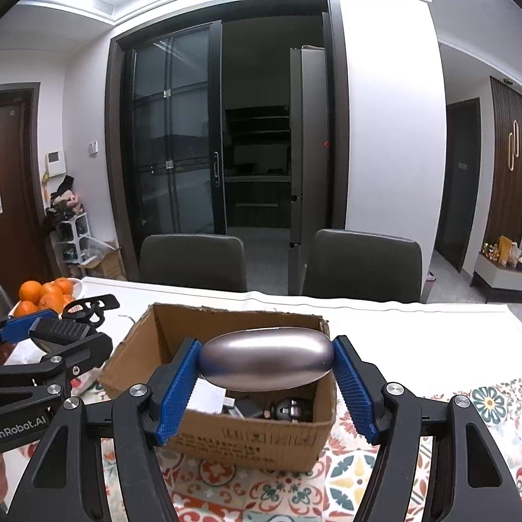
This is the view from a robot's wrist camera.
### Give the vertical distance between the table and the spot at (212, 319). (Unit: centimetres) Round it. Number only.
14

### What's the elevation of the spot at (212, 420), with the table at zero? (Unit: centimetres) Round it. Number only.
14

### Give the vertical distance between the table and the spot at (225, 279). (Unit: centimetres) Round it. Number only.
0

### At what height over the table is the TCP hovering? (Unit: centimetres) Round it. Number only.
24

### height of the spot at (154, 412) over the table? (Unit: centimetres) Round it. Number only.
26

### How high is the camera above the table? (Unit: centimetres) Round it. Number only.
33

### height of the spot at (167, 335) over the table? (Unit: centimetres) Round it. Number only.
10

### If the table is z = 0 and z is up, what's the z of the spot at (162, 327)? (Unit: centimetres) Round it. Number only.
11

